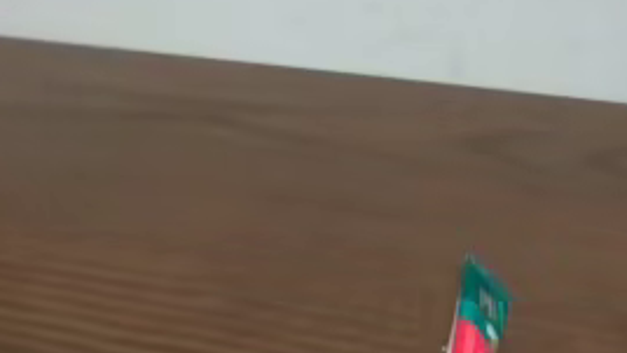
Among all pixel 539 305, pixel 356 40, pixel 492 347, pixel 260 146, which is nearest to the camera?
pixel 492 347

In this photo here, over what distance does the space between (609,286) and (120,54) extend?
1.515 ft

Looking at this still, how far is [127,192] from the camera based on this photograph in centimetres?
48.4

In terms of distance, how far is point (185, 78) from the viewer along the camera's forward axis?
63.4 centimetres

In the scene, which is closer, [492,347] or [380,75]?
[492,347]

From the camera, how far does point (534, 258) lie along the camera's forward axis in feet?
1.344

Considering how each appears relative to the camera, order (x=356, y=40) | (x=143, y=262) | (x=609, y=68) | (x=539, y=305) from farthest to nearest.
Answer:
(x=356, y=40), (x=609, y=68), (x=143, y=262), (x=539, y=305)

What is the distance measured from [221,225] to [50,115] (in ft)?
0.654

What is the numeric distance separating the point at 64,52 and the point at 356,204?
34.5 centimetres

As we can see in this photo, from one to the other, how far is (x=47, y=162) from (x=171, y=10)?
0.194 meters

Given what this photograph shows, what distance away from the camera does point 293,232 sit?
440 millimetres

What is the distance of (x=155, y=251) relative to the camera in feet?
1.406

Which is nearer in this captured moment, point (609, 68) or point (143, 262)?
point (143, 262)

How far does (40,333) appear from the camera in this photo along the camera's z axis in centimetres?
37.3

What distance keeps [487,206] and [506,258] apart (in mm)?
53

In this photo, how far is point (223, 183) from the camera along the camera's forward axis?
49.0 cm

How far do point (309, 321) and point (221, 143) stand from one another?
0.649 ft

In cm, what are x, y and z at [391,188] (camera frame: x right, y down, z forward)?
(5.1, 0.8, 47.9)

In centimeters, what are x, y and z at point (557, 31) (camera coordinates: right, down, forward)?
(18.9, -11.2, 56.9)

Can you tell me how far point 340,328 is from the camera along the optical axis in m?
0.368

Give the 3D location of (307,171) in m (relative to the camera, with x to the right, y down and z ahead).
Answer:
(-0.002, -0.003, 0.499)

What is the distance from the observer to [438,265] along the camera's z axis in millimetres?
409

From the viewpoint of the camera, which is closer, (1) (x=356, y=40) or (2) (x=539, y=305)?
(2) (x=539, y=305)
